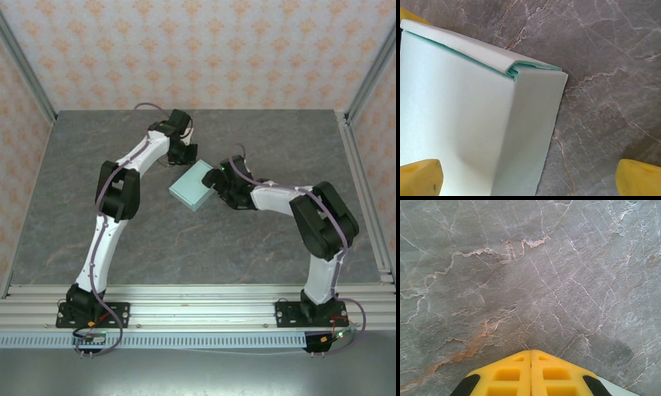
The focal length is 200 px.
The paper box at (459,136), left or right of the fingertips, and how much?
Answer:
left by 34 millimeters
To line the tool tip up with the paper box at (459,136), do you move up or down in the image?
Answer:
up
What is the depth gap between the gripper fingertips and the paper box at (459,136), along the approach direction only?
Answer:
11 millimeters
